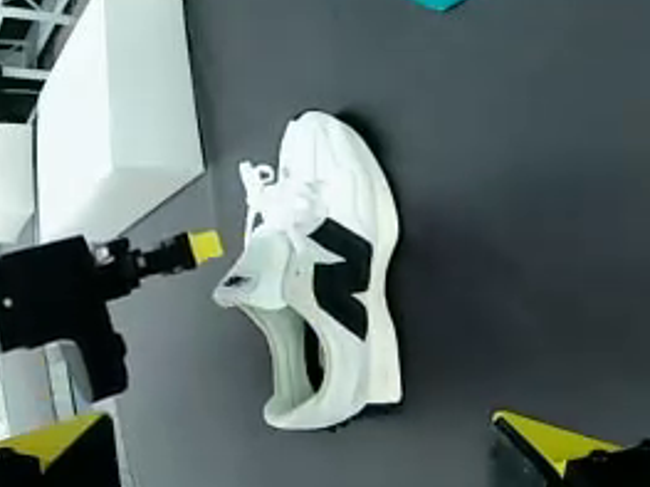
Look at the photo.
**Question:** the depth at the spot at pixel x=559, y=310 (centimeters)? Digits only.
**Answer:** 35.8

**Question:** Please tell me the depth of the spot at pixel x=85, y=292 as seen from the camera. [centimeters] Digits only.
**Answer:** 31.3

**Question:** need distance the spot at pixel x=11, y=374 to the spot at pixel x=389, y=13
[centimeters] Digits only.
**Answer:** 225.4

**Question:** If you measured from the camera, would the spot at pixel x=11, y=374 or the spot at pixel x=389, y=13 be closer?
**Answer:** spot at pixel x=389, y=13

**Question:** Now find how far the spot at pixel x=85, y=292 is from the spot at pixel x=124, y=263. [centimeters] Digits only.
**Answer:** 3.5

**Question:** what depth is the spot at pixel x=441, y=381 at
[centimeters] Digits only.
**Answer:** 43.5

